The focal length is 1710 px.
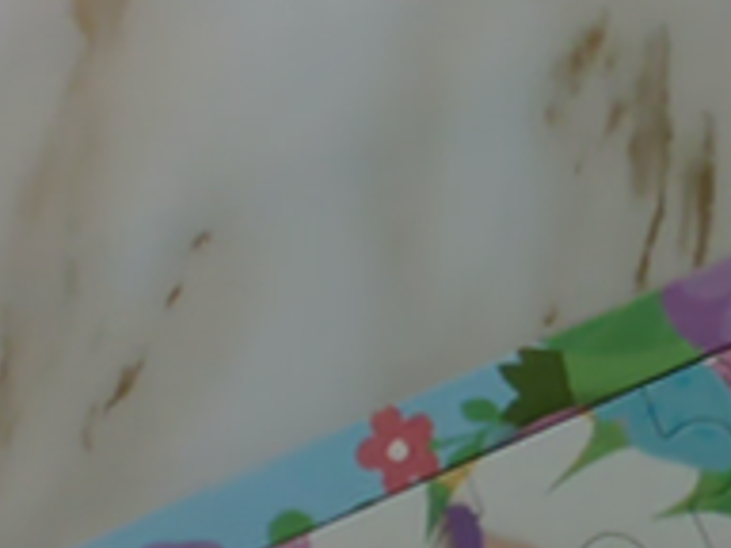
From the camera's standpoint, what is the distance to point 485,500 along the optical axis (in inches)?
10.68

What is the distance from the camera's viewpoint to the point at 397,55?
11.36 inches

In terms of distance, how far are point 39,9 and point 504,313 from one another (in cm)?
10.0

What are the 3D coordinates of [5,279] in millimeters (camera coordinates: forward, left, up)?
(304, 62, -1)

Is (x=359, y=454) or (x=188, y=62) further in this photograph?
(x=188, y=62)

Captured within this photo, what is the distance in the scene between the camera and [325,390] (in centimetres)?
28.5

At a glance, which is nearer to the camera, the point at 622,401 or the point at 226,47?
the point at 622,401

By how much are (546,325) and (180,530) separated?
6.9 centimetres

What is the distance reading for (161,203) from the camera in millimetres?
297

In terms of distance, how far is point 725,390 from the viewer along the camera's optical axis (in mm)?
262

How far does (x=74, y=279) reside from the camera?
300 mm

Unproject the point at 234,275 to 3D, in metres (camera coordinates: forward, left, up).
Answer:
(0.292, 0.022, 0.000)

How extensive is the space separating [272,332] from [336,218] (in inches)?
0.86

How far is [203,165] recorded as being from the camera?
296 millimetres

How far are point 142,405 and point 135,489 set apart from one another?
0.014 m

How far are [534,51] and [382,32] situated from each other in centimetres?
2.7

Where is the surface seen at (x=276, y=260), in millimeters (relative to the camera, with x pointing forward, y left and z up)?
(291, 15, 2)

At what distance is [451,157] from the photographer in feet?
0.932

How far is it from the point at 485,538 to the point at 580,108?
0.071 m

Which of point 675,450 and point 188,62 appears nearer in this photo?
point 675,450

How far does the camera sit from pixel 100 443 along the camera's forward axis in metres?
0.296
